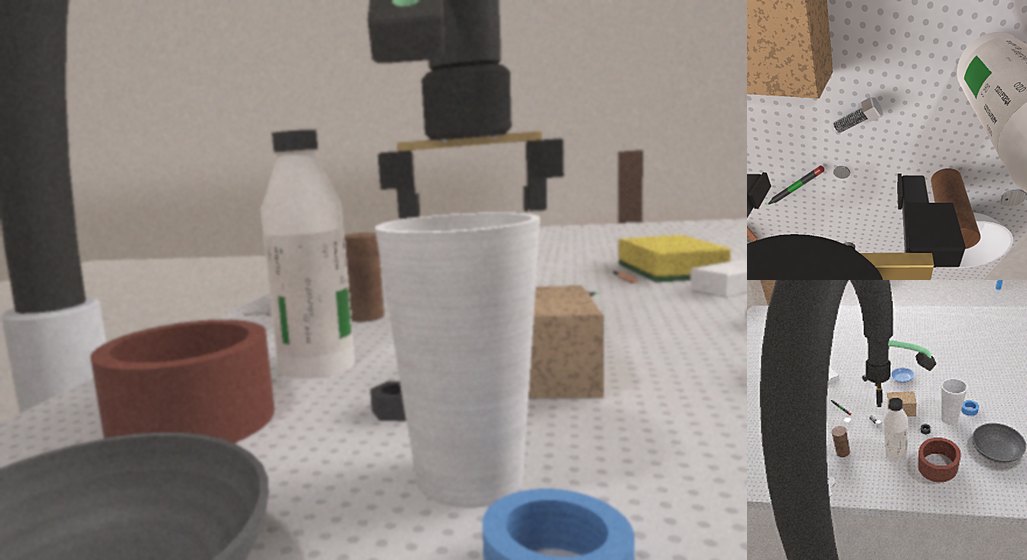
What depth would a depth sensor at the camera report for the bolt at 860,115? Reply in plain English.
Estimated at 21 cm.
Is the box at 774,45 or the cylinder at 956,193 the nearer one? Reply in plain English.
Should be the box.
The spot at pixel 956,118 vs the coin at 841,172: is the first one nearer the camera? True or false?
true
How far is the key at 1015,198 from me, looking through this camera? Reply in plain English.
Estimated at 29 cm.
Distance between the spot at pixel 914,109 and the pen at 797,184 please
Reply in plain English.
16 cm
